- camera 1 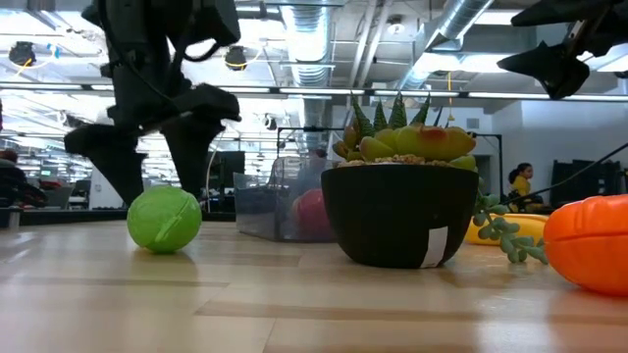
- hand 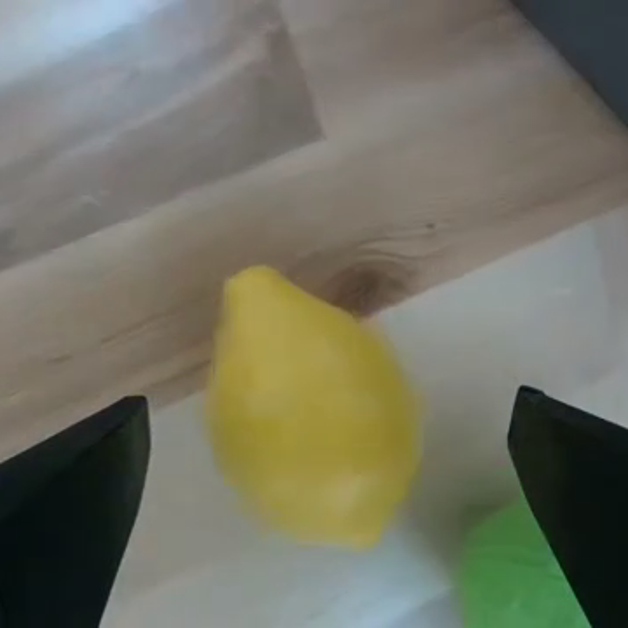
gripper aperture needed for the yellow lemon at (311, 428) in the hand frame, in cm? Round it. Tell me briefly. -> About 4 centimeters.
